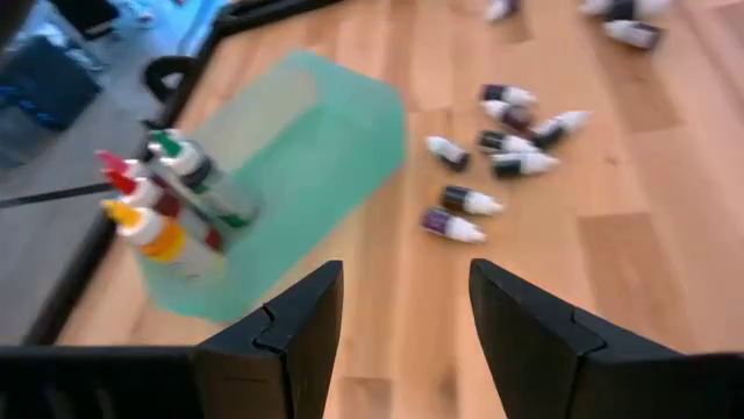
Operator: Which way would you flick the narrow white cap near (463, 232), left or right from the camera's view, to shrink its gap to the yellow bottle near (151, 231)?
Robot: Left
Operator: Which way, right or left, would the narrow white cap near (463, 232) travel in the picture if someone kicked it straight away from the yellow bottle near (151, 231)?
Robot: Right
